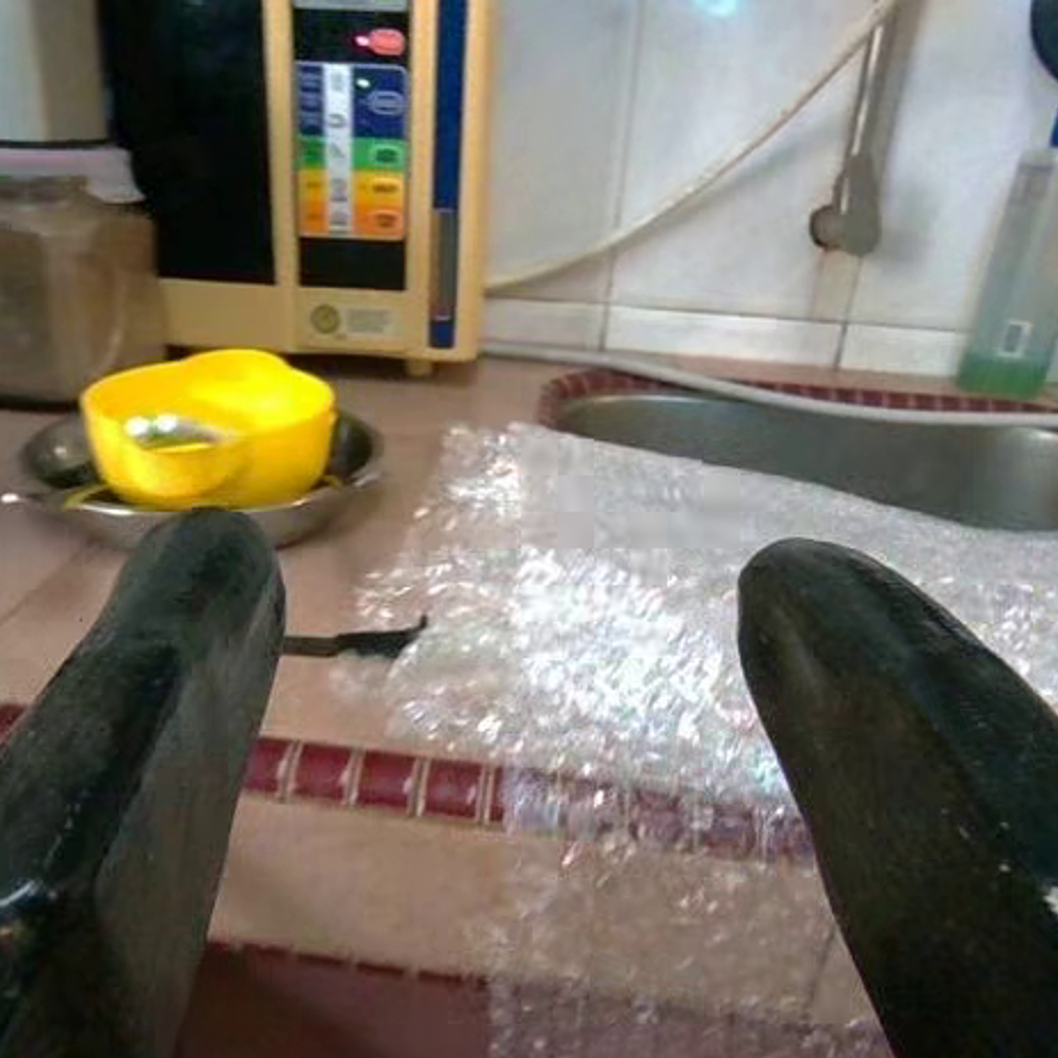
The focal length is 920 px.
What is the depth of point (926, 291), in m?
0.717
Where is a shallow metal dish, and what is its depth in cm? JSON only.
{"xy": [65, 485], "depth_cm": 39.5}
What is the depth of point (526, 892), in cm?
26.9
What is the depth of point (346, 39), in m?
0.539
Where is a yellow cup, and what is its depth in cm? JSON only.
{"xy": [236, 398], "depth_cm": 45.8}
